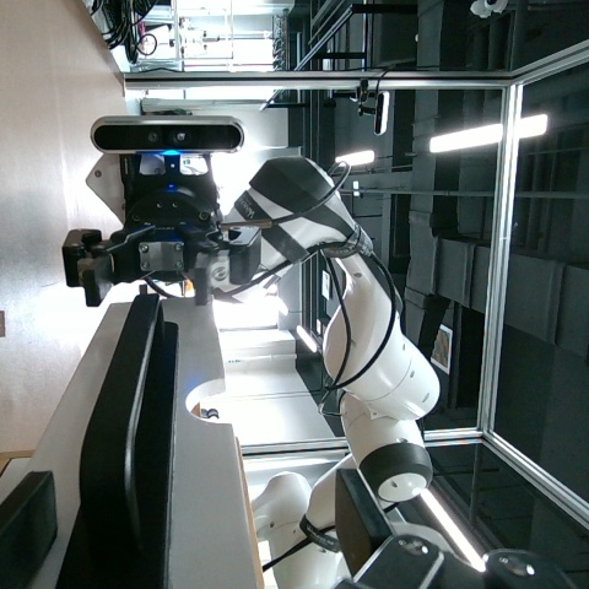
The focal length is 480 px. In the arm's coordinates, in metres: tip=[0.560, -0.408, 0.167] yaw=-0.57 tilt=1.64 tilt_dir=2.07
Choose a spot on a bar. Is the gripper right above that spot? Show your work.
Bar: at (131, 466)
Going straight down, the gripper lands at: (166, 482)
Offset right in the picture ~ 0.011 m (measured parallel to the ground, though from here the point appears left of the landing spot)
Offset up in the picture ~ -0.025 m (measured parallel to the ground, though from here the point appears above the landing spot)
Picture right, in the arm's axes = (cos(yaw), sin(yaw)) = (cos(-0.57), sin(-0.57)) = (0.842, -0.540)
Picture up, in the arm's axes = (-sin(yaw), cos(yaw)) = (0.540, 0.842)
Move = offset right * picture right + offset up * picture up = 0.011 * (0.842, -0.540) + (-0.025) * (0.540, 0.842) = (-0.004, -0.027) m
New position = tip + move = (0.560, -0.408) + (-0.004, -0.027) = (0.556, -0.435) m
Length of the move = sqrt((-0.004)**2 + (-0.027)**2) = 0.027 m
Lined up (within 0.02 m)? 0.027 >= 0.02, so no
